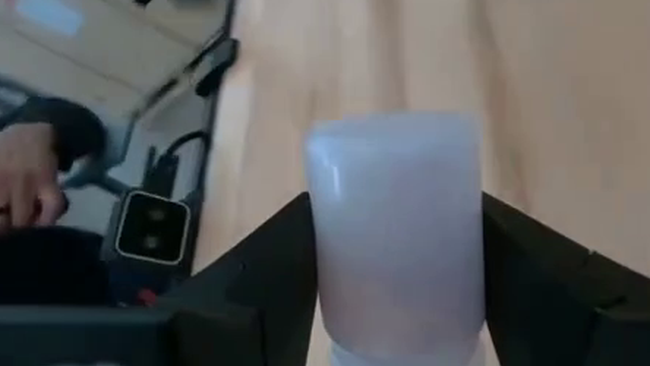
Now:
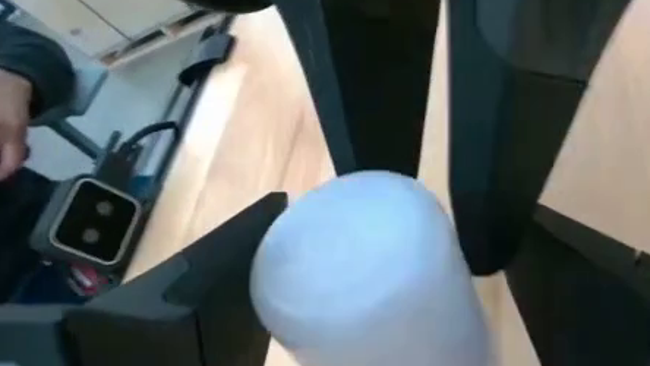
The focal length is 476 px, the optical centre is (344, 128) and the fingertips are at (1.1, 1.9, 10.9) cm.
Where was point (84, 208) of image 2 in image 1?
[139, 218]
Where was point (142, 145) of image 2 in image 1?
[178, 155]
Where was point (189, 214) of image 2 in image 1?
[234, 206]
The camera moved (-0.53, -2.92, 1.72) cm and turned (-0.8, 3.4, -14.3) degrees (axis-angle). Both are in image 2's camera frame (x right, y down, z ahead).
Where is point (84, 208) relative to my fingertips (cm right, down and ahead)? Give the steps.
In image 1: (139, 218)
Lens distortion: small
Corrected for the turn = (139, 218) rotated by (0.8, -3.4, 14.3) degrees = (90, 155)
Parallax in y = 155 - 208 = -53 px
Pixels from centre = 155 - 128 = 27 px
Depth = (focal length * move down - pixels from centre * move ahead) / parallax = (476 * (-2.92) - 27 * 1.72) / (-53) = (-1389.92 - 46.44) / (-53) = -1436.36 / (-53) = 27.1 cm
Right of the camera ~ -15.0 cm
Down from the camera ~ 4.6 cm
Offset = (right, down, depth) - fingertips = (-15.0, 4.6, 27.1) - (1.1, 1.9, 10.9) = (-16.1, 2.7, 16.2) cm
Between the fingers? no
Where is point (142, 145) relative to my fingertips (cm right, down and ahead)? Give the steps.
In image 1: (178, 155)
Lens distortion: small
Corrected for the turn = (178, 155) rotated by (0.8, -3.4, 14.3) degrees = (145, 103)
Parallax in y = 103 - 145 = -42 px
Pixels from centre = 103 - 128 = -25 px
Depth = (focal length * move down - pixels from centre * move ahead) / parallax = (476 * (-2.92) - (-25) * 1.72) / (-42) = (-1389.92 - (-43)) / (-42) = -1346.92 / (-42) = 32.1 cm
Right of the camera = (x - centre x) * depth / focal length = (142 - 344) * 32.1 / 476 = -13.6 cm
Down from the camera = (y - centre y) * depth / focal length = (145 - 128) * 32.1 / 476 = 1.1 cm
Offset = (right, down, depth) - fingertips = (-13.6, 1.1, 32.1) - (1.1, 1.9, 10.9) = (-14.7, -0.8, 21.2) cm
Between the fingers? no
